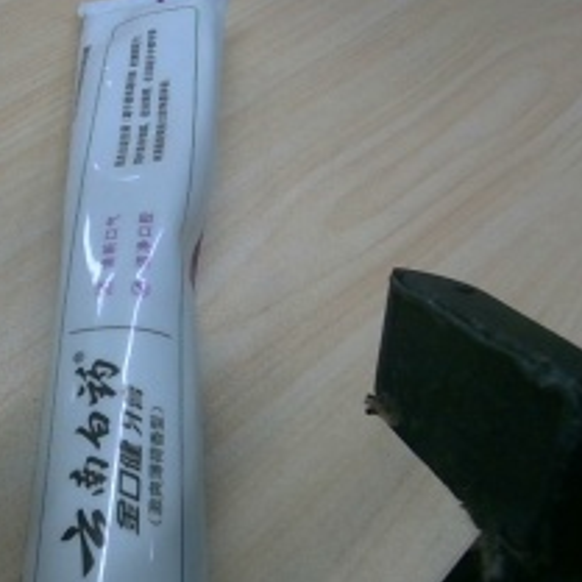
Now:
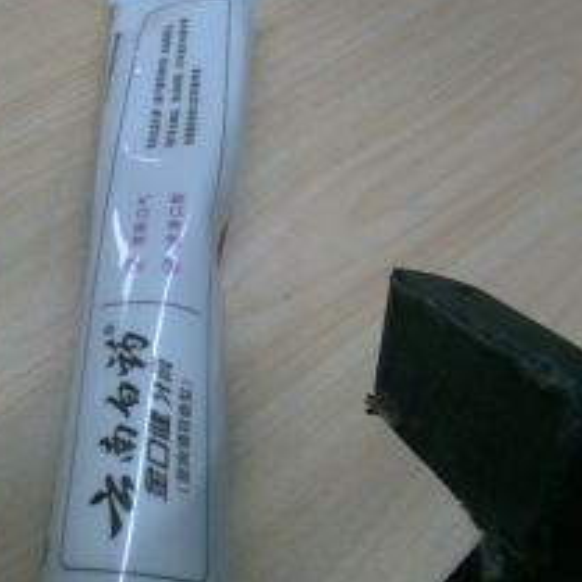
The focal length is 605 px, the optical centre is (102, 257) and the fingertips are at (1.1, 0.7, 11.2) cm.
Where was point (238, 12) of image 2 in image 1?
[206, 21]
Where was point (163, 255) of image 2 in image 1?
[132, 277]
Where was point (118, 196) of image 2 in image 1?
[87, 216]
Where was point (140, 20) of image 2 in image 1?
[109, 33]
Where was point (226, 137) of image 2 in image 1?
[196, 152]
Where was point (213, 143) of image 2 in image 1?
[181, 158]
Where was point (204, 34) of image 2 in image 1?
[172, 45]
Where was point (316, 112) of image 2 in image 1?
[289, 119]
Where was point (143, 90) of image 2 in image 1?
[111, 105]
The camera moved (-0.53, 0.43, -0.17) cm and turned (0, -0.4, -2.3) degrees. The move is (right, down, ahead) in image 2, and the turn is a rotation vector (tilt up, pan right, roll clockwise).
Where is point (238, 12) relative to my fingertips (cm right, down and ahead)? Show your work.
Same point in image 1: (206, 21)
Lens distortion: small
Corrected for the turn = (206, 21) rotated by (0, 0.4, 2.3) degrees = (220, 25)
Disparity in x = 220 - 238 = -18 px
Pixels from centre = 220 - 102 = 118 px
Depth = (focal length × move right - pixels from centre × move ahead) / disparity = (605 × (-0.53) - 118 × (-0.17)) / (-18) = (-320.65 - (-20.06)) / (-18) = -300.59 / (-18) = 16.7 cm
Right of the camera = (x - centre x) × depth / focal length = (238 - 102) × 16.7 / 605 = 3.8 cm
Down from the camera = (y - centre y) × depth / focal length = (12 - 257) × 16.7 / 605 = -6.8 cm
From the fingertips = (right, down, depth) - fingertips = (3.8, -6.8, 16.7) - (1.1, 0.7, 11.2) = (2.7, -7.5, 5.5) cm
Would the fingertips close on that exact spot? no
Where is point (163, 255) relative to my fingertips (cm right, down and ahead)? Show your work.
Same point in image 1: (132, 277)
Lens distortion: small
Corrected for the turn = (132, 277) rotated by (0, 0.4, 2.3) degrees = (135, 278)
Disparity in x = 135 - 163 = -28 px
Pixels from centre = 135 - 102 = 33 px
Depth = (focal length × move right - pixels from centre × move ahead) / disparity = (605 × (-0.53) - 33 × (-0.17)) / (-28) = (-320.65 - (-5.61)) / (-28) = -315.04 / (-28) = 11.3 cm
Right of the camera = (x - centre x) × depth / focal length = (163 - 102) × 11.3 / 605 = 1.1 cm
Down from the camera = (y - centre y) × depth / focal length = (255 - 257) × 11.3 / 605 = 0.0 cm
From the fingertips = (right, down, depth) - fingertips = (1.1, 0.0, 11.3) - (1.1, 0.7, 11.2) = (0.0, -0.7, 0.1) cm
Would the fingertips close on that exact spot? yes
